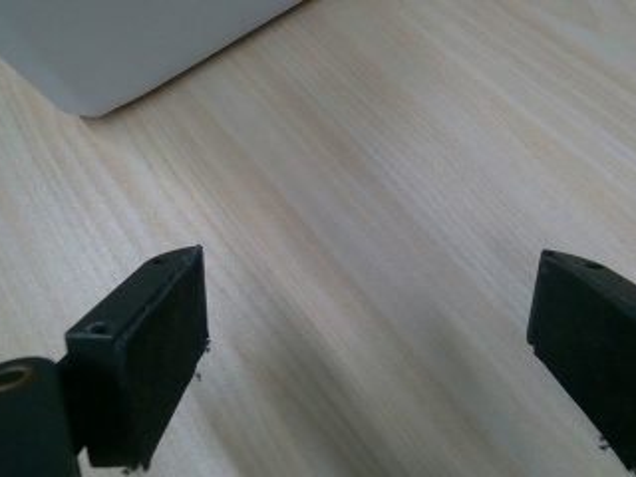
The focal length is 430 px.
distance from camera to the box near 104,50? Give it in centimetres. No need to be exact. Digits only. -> 13
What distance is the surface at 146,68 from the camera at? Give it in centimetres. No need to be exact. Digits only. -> 15
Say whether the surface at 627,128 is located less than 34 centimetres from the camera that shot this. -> yes
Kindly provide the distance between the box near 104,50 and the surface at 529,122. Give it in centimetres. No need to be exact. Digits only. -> 14
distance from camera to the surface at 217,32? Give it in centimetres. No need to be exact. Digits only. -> 15
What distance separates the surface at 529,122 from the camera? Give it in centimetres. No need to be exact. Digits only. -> 15
